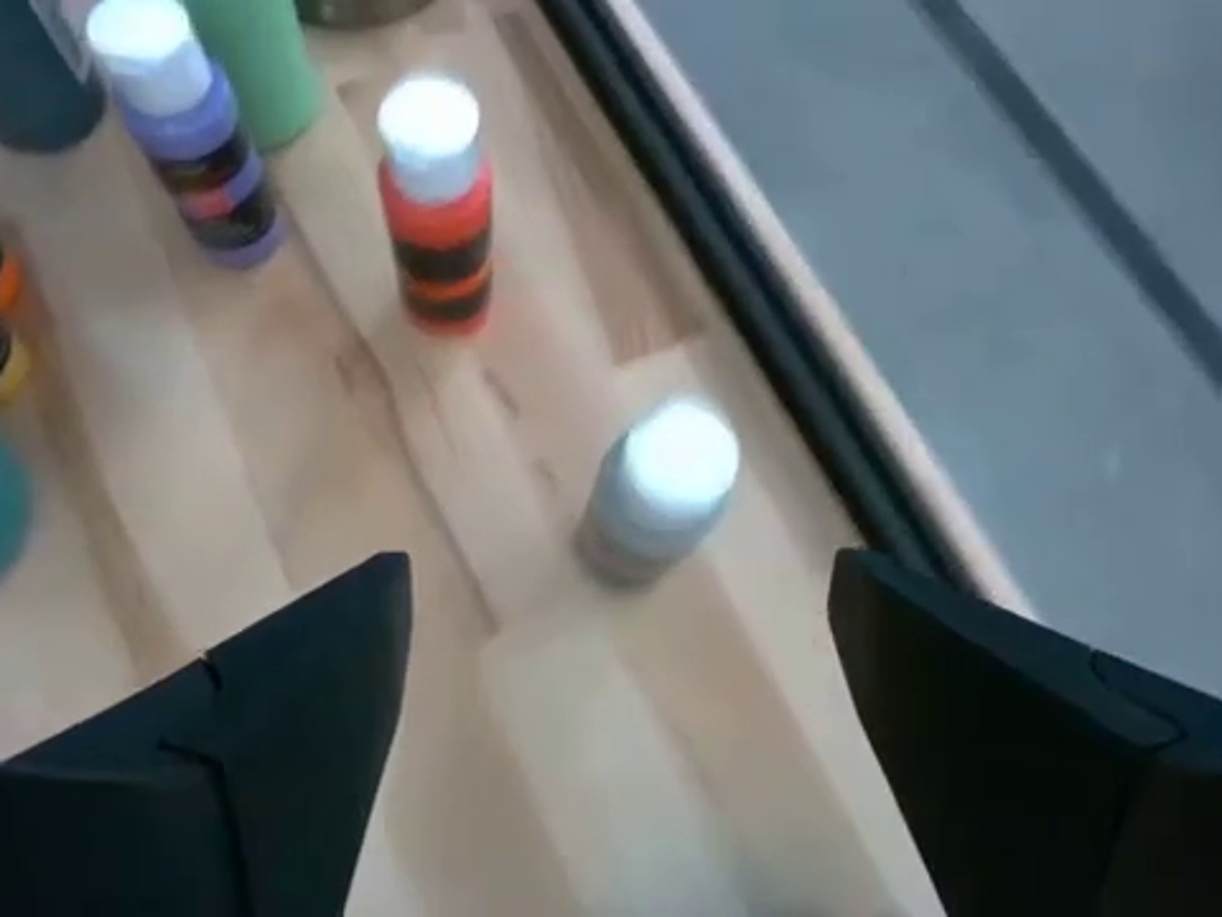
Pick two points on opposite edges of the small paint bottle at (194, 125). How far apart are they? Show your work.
True span ≈ 2.9 cm
Endpoints: (147, 149), (236, 104)
Apparent span = sqrt((236 - 147)^2 + (149 - 104)^2) = 100 px
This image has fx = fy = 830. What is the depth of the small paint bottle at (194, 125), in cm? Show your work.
Distance from the camera = focal length * true span / apparent span = 830 * 2.9 / 100 = 24.1 cm
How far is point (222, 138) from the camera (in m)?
0.25
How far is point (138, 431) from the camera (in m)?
0.29
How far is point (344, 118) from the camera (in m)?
0.34
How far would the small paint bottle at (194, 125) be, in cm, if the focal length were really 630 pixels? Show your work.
Distance from the camera = focal length * true span / apparent span = 630 * 2.9 / 100 = 18.3 cm
